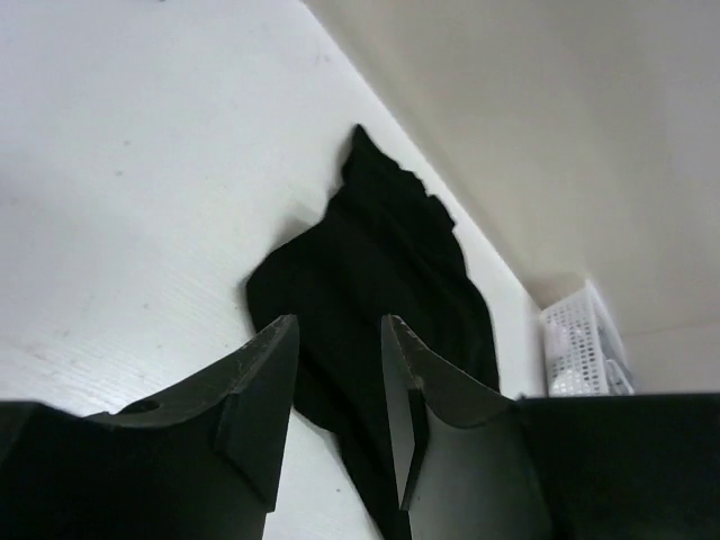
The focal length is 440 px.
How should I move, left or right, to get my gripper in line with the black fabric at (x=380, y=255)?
The black fabric at (x=380, y=255)? right.
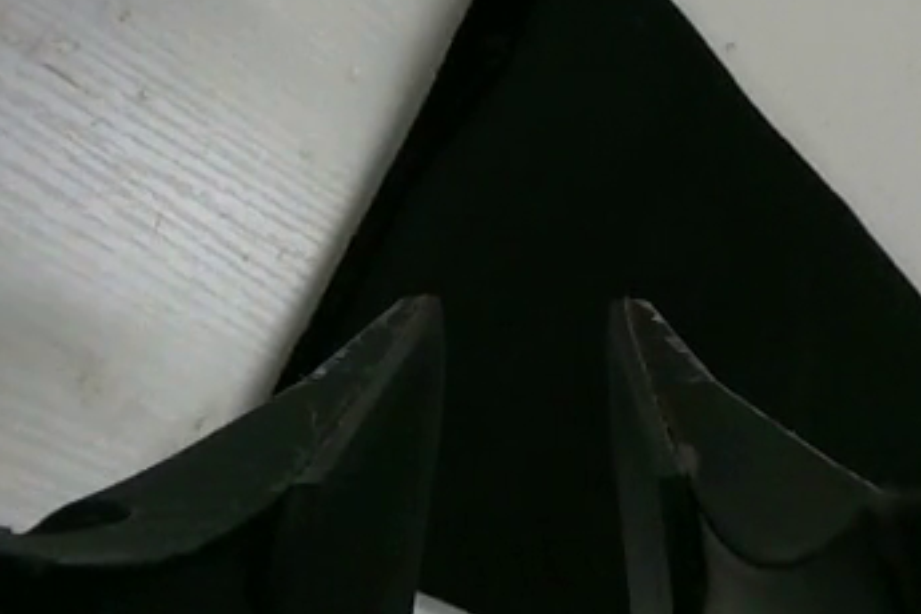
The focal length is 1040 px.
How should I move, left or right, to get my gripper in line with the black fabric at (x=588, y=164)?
The black fabric at (x=588, y=164)? right.
